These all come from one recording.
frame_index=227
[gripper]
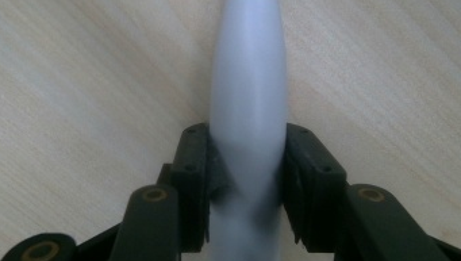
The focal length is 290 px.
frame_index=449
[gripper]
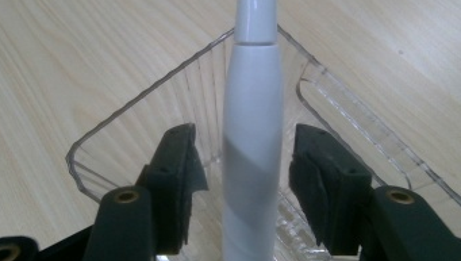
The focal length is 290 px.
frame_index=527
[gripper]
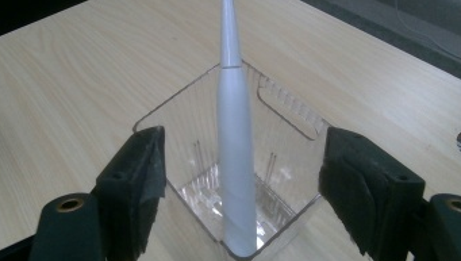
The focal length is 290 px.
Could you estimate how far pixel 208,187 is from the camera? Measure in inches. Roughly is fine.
about 11 inches

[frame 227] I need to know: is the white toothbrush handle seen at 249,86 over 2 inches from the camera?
yes

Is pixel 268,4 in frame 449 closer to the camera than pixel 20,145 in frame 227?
yes

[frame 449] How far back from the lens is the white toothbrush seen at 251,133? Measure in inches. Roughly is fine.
about 3 inches

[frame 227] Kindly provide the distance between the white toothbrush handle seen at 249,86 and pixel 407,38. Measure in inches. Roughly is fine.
about 3 inches

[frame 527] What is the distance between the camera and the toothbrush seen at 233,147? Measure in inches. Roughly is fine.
about 8 inches

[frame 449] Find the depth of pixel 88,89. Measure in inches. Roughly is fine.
about 9 inches

